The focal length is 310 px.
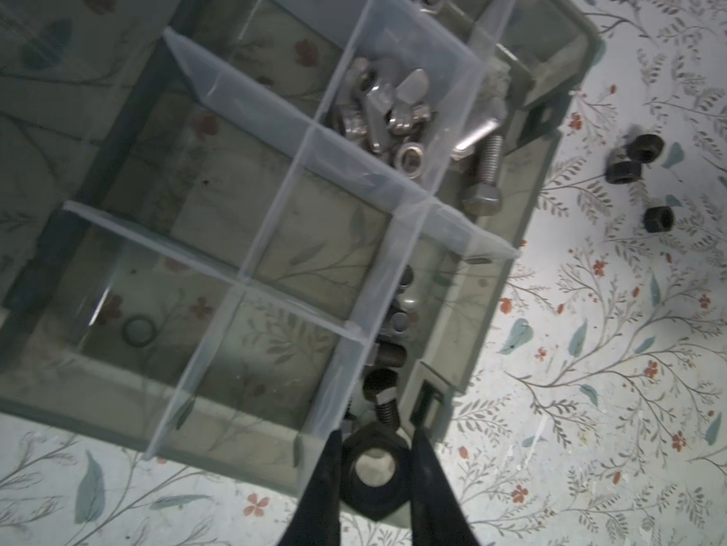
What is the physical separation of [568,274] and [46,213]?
1.109 ft

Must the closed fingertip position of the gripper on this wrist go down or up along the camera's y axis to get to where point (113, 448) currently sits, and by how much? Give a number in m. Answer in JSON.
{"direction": "down", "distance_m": 0.037}

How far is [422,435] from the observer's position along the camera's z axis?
3.48 inches

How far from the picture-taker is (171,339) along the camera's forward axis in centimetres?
17.5

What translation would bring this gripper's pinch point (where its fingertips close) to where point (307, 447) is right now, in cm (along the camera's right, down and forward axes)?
(-3.2, 3.3, 6.5)

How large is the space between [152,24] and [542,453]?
14.63 inches

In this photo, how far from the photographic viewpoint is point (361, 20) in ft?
0.457

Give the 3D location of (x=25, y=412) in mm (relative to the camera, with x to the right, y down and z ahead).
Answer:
(-129, 50, 122)

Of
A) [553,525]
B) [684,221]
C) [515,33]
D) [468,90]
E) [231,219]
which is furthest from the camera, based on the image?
[684,221]

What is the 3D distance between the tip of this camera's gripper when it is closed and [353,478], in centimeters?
1.0

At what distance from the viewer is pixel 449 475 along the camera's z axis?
218 millimetres

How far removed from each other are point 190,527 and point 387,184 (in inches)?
8.31

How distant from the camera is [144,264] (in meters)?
0.172

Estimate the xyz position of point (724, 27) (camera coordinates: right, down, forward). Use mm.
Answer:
(355, -224, 284)

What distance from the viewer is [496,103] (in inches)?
6.51

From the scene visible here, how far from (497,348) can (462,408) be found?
0.162 ft

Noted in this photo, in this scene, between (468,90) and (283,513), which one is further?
(283,513)

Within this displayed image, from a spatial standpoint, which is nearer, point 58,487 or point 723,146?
point 58,487

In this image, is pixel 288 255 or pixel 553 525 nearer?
pixel 288 255

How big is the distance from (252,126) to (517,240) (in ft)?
0.525

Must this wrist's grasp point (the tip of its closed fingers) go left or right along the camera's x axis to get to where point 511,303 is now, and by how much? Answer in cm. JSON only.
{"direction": "right", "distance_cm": 11.1}

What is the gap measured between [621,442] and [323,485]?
0.314 metres

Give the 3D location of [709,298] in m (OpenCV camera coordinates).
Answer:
(0.337, 0.023, 0.283)

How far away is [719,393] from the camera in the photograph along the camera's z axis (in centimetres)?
28.7

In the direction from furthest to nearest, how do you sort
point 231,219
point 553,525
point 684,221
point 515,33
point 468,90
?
point 684,221
point 553,525
point 515,33
point 231,219
point 468,90

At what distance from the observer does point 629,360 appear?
0.850 feet

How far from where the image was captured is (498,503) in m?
0.228
